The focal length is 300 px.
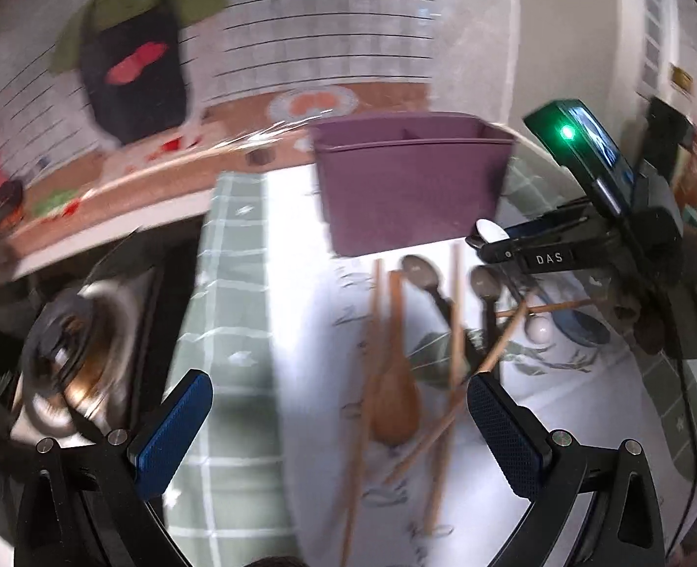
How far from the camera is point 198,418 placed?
0.089m

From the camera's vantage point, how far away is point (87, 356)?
0.171 metres

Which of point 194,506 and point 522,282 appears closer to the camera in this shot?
point 194,506

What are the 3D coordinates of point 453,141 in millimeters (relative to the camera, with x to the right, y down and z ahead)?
(84, -112, 211)

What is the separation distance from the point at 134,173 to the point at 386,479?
0.469 meters

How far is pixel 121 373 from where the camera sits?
0.590ft

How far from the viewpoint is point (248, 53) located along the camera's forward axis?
0.902ft

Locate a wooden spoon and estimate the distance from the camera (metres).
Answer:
(394, 392), 0.181 metres

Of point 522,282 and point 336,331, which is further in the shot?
point 522,282

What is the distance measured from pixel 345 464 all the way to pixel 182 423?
107mm

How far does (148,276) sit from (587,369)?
0.400 metres

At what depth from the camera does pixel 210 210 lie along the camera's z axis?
0.309 metres

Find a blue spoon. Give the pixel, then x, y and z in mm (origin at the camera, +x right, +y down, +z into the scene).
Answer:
(578,326), at (203, 37, 208)

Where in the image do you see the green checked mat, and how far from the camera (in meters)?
(224, 333), 0.202 meters

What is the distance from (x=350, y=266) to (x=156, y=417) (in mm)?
211

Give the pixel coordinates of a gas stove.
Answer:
[67, 352]

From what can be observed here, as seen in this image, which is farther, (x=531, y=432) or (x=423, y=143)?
(x=423, y=143)

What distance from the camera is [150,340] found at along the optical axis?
0.685 feet

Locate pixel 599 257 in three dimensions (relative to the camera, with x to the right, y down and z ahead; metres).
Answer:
(0.148, -0.015, 0.132)

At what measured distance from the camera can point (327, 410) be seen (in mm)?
179

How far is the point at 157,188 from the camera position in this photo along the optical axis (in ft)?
1.171
